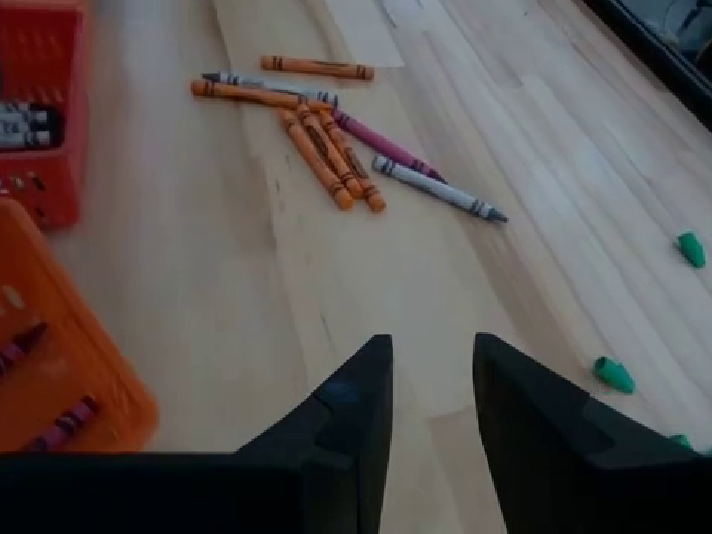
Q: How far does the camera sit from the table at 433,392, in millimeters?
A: roughly 225 millimeters
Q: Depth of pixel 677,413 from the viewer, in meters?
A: roughly 0.236 meters
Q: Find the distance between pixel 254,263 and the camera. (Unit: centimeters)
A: roughly 25.4 centimeters
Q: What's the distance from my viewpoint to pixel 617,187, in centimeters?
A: roughly 33.5 centimeters
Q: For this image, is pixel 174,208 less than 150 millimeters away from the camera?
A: no
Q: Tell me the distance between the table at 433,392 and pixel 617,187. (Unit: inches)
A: roughly 8.7 inches
